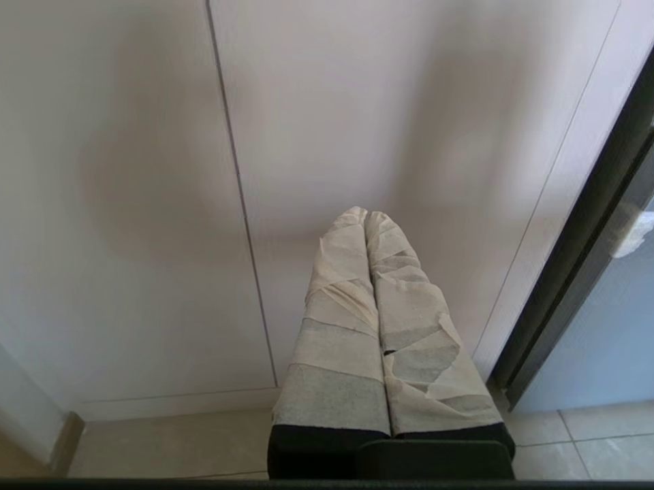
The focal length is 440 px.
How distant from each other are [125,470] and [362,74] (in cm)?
103.3

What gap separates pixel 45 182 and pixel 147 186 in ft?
0.42

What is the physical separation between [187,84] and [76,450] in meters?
0.98

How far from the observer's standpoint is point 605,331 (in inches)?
33.09

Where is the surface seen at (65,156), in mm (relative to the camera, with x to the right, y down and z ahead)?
(-330, -112, 559)

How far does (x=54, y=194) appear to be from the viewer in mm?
594

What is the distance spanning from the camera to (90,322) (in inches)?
30.81

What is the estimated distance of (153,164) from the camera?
583 mm

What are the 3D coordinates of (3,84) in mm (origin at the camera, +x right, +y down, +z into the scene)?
(-359, -178, 489)

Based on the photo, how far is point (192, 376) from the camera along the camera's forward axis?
953 millimetres

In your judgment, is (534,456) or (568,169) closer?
(568,169)

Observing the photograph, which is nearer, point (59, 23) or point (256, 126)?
point (59, 23)

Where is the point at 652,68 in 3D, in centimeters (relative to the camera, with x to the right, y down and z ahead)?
(42.3, -23.0, 57.7)

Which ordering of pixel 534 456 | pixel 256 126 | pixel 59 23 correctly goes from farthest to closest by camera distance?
pixel 534 456 > pixel 256 126 > pixel 59 23

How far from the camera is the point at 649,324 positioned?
839mm

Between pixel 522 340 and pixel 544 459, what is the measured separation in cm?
31.2

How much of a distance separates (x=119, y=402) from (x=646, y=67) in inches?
44.83

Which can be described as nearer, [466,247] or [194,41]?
[194,41]

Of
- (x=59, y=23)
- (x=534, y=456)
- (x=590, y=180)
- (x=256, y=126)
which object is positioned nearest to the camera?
(x=59, y=23)

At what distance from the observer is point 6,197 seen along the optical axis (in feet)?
1.93

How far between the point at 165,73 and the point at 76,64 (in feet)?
0.30

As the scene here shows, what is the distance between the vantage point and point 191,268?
725mm

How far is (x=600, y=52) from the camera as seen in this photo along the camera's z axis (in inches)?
21.25
